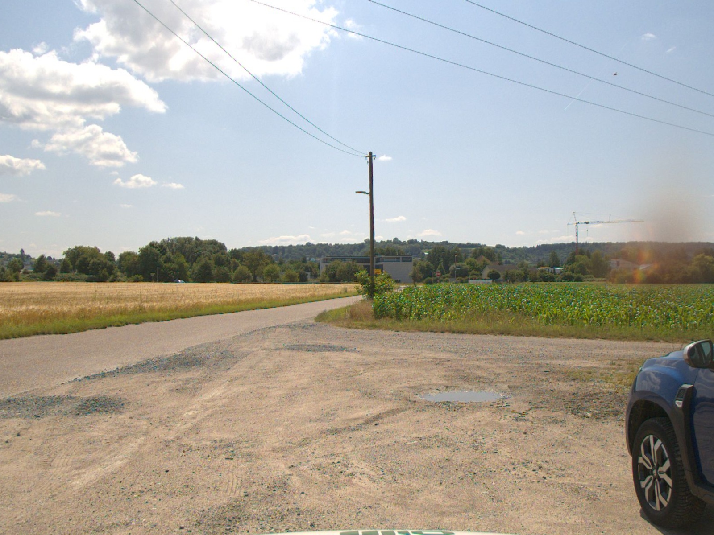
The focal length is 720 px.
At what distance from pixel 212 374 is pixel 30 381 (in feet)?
8.75

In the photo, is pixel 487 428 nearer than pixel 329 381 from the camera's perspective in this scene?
Yes

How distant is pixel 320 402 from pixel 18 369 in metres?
5.75

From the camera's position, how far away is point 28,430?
7.27 meters

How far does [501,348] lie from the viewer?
15.7m

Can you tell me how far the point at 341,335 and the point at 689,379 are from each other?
48.8ft

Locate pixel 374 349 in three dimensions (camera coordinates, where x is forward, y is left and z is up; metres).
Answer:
(15.99, -0.39, -1.74)

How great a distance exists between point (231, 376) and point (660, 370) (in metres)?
7.65

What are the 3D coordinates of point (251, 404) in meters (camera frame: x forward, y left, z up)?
(9.05, 1.32, -1.63)

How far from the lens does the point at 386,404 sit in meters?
9.07

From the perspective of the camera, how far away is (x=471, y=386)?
1057cm

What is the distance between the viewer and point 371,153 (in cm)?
4117

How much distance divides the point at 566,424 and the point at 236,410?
12.4 feet

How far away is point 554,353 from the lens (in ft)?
48.6

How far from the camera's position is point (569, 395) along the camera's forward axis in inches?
380

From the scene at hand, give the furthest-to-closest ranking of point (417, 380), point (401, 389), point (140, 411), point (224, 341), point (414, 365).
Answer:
1. point (224, 341)
2. point (414, 365)
3. point (417, 380)
4. point (401, 389)
5. point (140, 411)

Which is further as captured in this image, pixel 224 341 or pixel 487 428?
pixel 224 341

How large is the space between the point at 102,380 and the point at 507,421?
6.13 meters

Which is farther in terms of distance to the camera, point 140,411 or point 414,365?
point 414,365

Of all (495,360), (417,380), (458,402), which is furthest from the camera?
(495,360)

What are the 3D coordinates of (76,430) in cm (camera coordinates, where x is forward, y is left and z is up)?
(747, 291, -161)

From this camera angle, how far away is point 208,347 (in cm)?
1560

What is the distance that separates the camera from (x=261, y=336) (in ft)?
61.5
